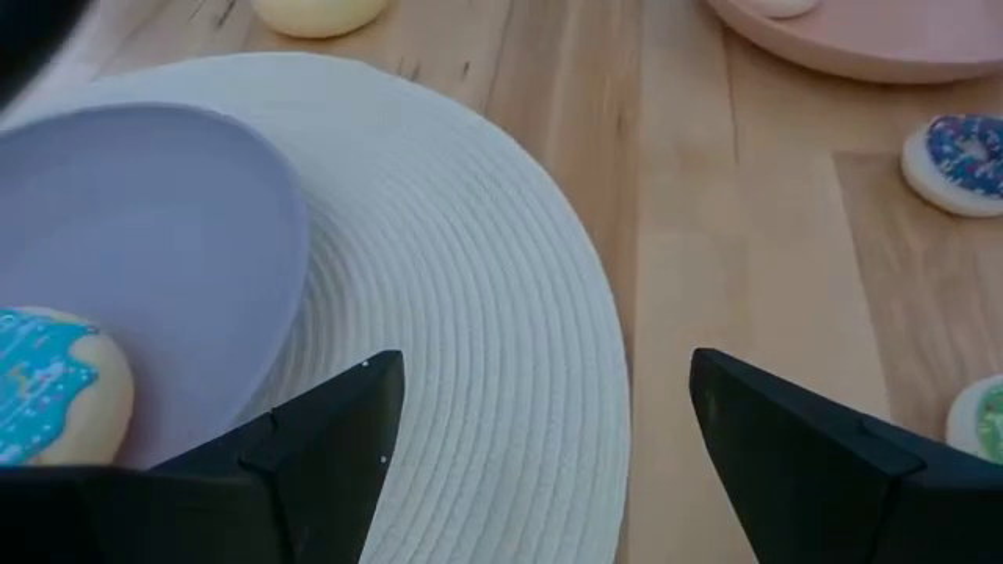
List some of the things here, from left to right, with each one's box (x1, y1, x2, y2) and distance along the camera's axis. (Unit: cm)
purple plate: [0, 103, 307, 467], 21.1 cm
white cookie: [0, 307, 133, 465], 14.8 cm
white round placemat: [13, 53, 630, 564], 20.7 cm
pink plate: [707, 0, 1003, 83], 26.1 cm
blue frosted cookie: [903, 114, 1003, 216], 20.2 cm
dark blue sprinkled cookie: [926, 114, 1003, 199], 20.4 cm

